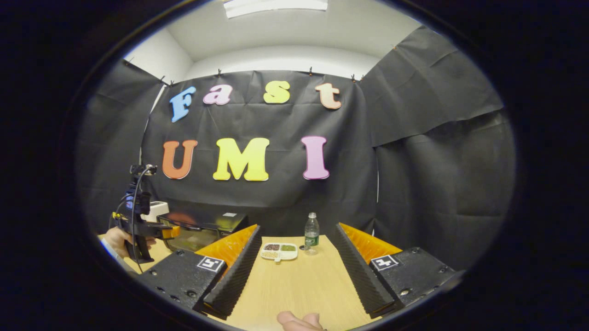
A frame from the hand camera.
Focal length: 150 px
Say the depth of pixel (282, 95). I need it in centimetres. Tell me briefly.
The camera is separated from pixel (282, 95) by 94.7 centimetres.
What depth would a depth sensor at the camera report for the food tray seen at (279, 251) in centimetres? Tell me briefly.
In camera coordinates, the food tray seen at (279, 251) has a depth of 54.5 centimetres.
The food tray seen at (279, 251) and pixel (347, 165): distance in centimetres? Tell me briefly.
The real-world distance between the food tray seen at (279, 251) and pixel (347, 165) is approximately 69.1 centimetres.
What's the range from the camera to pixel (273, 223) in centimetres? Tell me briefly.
The range from the camera to pixel (273, 223) is 82.0 centimetres.
